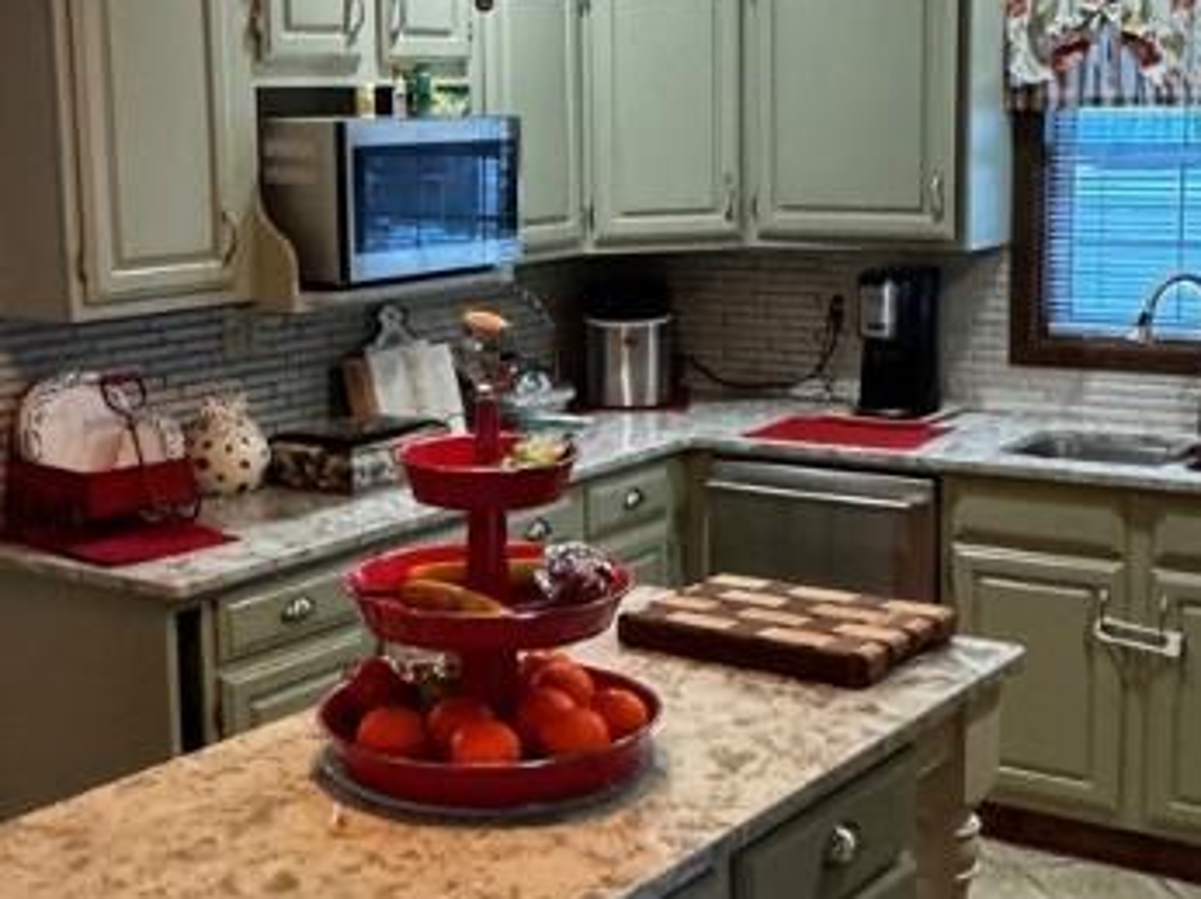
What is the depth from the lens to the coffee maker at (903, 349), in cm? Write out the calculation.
Edges: (902, 263), (902, 418)
Physical size across the line of sight: about 38.4 cm
Size in pixels = 418 - 263 = 155 px
Focal length: about 1800 px
Depth = focal length * physical size / size in pixels = 1800 * 38.4 / 155 = 445.9 cm
